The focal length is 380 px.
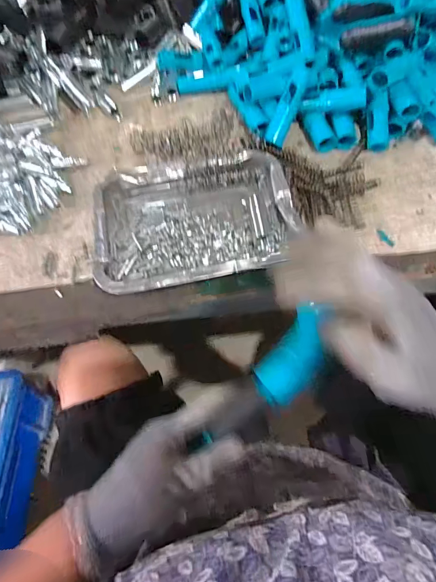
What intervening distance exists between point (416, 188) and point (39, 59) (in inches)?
25.46

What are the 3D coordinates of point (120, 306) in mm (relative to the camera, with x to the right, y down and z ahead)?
(-113, 13, 437)

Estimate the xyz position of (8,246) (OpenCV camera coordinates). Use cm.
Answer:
(-27.1, -6.2, 47.5)

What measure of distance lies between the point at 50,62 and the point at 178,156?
0.973 ft

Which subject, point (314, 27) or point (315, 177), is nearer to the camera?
point (315, 177)

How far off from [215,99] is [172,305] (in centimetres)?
38.5

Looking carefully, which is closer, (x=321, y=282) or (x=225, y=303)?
(x=321, y=282)

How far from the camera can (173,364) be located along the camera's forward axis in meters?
0.92

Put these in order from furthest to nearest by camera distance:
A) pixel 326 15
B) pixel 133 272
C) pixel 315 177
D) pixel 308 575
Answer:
1. pixel 326 15
2. pixel 315 177
3. pixel 133 272
4. pixel 308 575

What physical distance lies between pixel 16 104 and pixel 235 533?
0.68 metres

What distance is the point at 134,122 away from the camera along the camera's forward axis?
581mm

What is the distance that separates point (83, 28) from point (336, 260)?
25.13 inches

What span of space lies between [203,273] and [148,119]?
1.063ft

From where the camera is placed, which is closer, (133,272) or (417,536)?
(417,536)

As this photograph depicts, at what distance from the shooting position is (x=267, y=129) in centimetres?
53.9

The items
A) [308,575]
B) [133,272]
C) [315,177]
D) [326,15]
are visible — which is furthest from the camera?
[326,15]

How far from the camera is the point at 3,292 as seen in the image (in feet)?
1.48

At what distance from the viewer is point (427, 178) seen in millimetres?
528

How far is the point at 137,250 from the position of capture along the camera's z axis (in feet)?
1.52

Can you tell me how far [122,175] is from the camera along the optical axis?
0.49 m

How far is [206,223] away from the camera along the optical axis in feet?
1.60

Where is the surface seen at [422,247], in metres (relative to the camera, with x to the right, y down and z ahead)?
(0.249, -0.059, 0.470)

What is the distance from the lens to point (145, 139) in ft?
1.84
